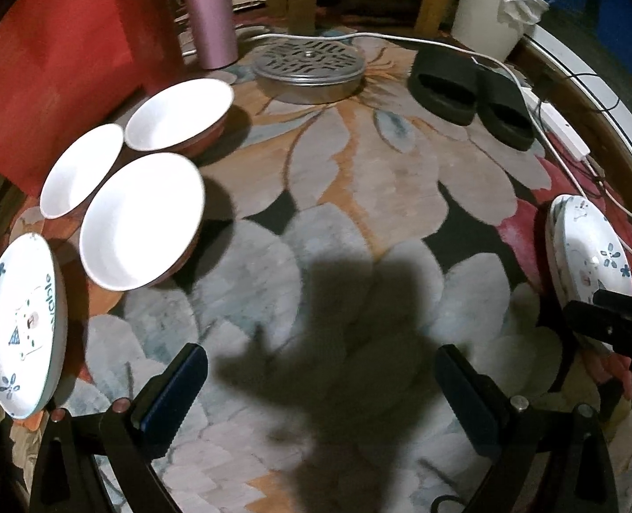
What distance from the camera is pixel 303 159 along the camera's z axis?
9.60 inches

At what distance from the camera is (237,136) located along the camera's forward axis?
0.25 m

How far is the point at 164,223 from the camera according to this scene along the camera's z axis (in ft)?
0.64

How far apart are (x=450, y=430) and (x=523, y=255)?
0.18 metres

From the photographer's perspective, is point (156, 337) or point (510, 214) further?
point (510, 214)

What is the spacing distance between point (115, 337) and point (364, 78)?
0.41m

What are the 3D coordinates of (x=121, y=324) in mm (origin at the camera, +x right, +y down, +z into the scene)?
(-158, 53, 175)

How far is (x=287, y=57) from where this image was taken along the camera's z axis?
0.27 meters

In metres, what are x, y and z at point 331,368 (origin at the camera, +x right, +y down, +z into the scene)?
(0.010, 0.076, 0.175)

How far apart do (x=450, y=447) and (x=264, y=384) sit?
150mm

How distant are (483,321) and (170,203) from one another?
27.2cm

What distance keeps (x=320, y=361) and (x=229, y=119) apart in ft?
0.86

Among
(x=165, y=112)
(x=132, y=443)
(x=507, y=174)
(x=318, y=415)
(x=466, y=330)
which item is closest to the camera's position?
(x=132, y=443)

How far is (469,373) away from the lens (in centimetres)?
8.0

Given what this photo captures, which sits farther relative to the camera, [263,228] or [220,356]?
[263,228]

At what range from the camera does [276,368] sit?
0.567 feet

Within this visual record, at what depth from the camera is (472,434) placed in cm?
6.5

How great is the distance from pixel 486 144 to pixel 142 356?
43.0 cm

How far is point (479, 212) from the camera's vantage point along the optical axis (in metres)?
0.23

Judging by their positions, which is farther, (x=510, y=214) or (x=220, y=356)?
(x=510, y=214)

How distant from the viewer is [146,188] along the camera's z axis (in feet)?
0.62

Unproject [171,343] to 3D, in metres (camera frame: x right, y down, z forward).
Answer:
(-0.107, 0.063, 0.174)

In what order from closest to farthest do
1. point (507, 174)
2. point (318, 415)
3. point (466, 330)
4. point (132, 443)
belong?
1. point (132, 443)
2. point (318, 415)
3. point (466, 330)
4. point (507, 174)
